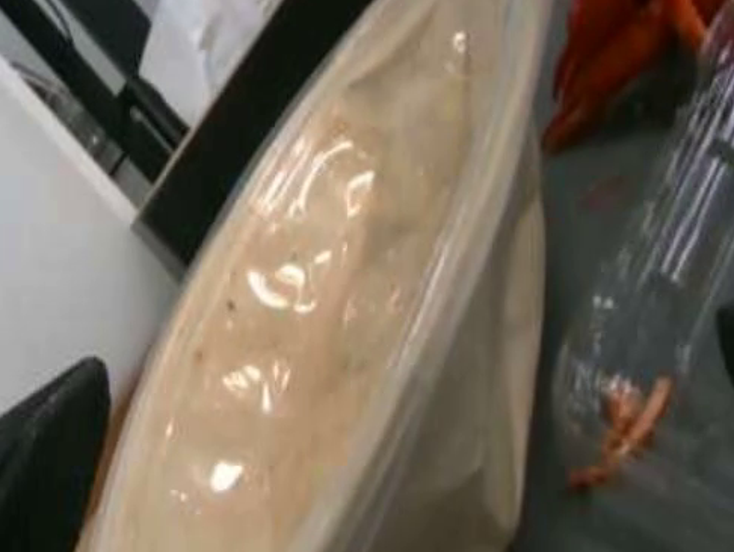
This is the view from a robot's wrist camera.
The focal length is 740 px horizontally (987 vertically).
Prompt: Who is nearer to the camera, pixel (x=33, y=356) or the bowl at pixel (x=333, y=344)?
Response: the bowl at pixel (x=333, y=344)

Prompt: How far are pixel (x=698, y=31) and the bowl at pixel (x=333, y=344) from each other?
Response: 0.123 m

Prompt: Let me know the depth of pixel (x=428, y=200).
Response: 0.226 m

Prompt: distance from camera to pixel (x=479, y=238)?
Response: 0.146 m

